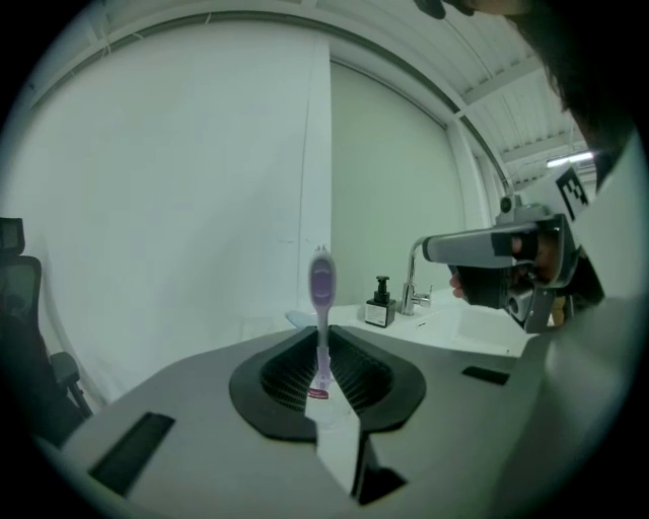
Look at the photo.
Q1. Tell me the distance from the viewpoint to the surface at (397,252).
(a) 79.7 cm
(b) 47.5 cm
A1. (a)

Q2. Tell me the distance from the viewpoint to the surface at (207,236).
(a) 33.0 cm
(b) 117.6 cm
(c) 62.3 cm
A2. (a)

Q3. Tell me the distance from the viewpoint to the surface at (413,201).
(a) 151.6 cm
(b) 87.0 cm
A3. (b)

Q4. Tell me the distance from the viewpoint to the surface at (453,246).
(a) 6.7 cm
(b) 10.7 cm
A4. (b)

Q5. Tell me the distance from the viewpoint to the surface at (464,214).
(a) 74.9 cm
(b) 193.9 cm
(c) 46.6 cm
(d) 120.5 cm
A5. (d)

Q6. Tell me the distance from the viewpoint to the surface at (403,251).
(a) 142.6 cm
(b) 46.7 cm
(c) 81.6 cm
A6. (c)

